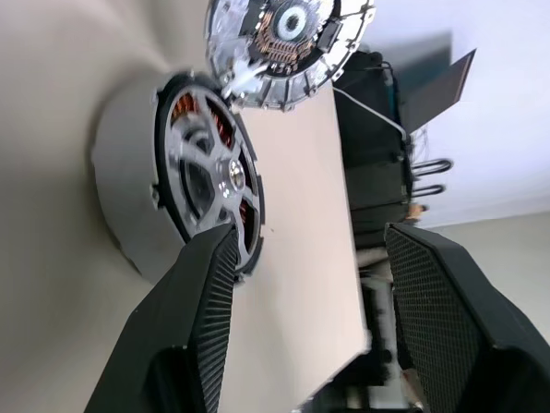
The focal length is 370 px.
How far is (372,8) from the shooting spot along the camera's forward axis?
0.185m

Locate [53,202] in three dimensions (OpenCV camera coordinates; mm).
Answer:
(-67, -1, 109)

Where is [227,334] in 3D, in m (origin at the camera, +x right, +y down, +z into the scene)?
(-0.011, 0.030, 0.085)

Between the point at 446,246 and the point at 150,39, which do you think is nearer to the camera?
the point at 446,246

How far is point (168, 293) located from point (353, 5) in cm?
17.3

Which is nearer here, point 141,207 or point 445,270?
point 445,270

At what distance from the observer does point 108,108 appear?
0.129 m

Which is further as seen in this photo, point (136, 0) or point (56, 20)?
point (136, 0)

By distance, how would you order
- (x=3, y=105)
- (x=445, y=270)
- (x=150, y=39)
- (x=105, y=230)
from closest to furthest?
(x=445, y=270), (x=3, y=105), (x=105, y=230), (x=150, y=39)

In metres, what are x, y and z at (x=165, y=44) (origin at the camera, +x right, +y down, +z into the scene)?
(-0.055, -0.081, 0.181)

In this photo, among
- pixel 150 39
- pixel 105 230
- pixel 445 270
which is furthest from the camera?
pixel 150 39

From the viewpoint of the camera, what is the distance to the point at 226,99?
176 millimetres

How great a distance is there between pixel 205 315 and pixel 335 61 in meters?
0.173

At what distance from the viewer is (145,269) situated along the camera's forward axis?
0.134 metres

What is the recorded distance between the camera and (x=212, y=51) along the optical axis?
0.155 m

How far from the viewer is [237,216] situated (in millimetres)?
166

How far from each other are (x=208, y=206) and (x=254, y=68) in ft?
0.245

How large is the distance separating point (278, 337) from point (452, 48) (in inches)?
43.00

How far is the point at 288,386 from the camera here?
0.269 metres

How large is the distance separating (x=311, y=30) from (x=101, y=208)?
131mm

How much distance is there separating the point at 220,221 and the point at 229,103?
6.3 cm

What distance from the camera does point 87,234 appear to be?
0.119m

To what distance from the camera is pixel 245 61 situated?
16.9 centimetres
